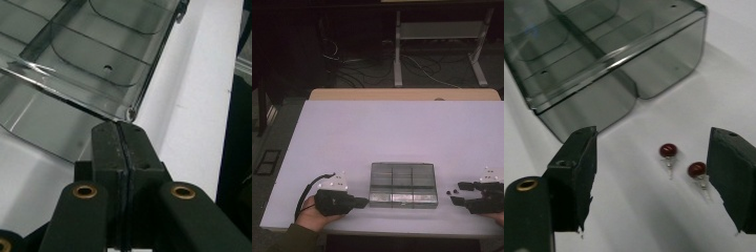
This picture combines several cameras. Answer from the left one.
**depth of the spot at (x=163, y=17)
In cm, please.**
23.4 cm

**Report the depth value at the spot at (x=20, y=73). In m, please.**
0.105 m

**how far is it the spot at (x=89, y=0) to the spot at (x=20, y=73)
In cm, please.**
12.8 cm

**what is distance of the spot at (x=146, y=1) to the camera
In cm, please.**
24.1 cm

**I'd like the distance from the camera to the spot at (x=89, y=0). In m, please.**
0.210 m

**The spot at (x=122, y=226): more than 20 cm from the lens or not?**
no

